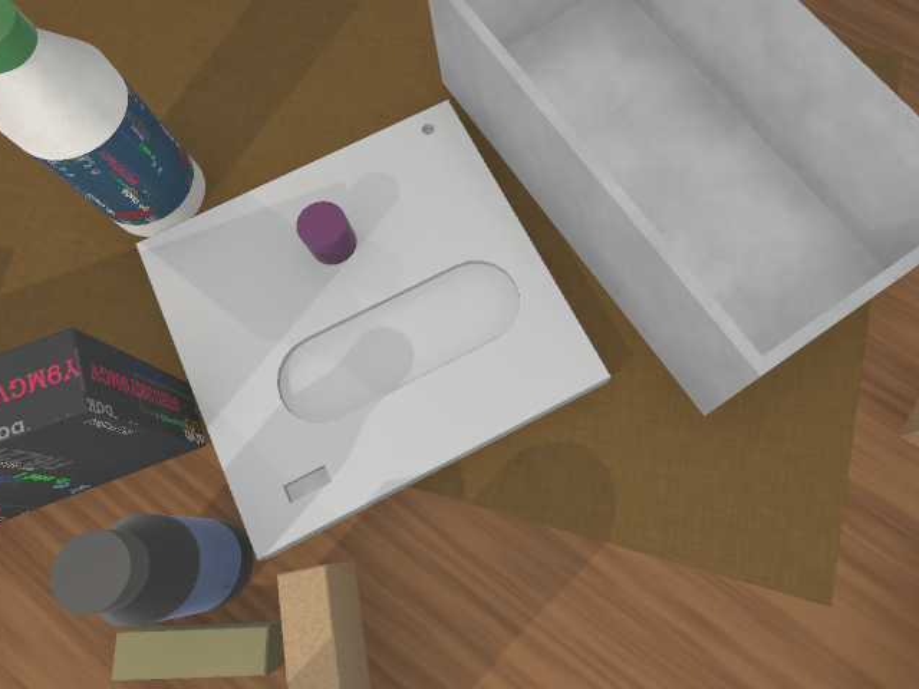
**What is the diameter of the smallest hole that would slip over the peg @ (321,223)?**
1.1 inches

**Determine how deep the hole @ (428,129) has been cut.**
0.2 inches

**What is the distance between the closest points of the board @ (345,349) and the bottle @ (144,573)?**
0.2 inches

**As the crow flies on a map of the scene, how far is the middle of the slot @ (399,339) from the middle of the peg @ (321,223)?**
2.7 inches

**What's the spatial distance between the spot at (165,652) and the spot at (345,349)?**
6.6 inches

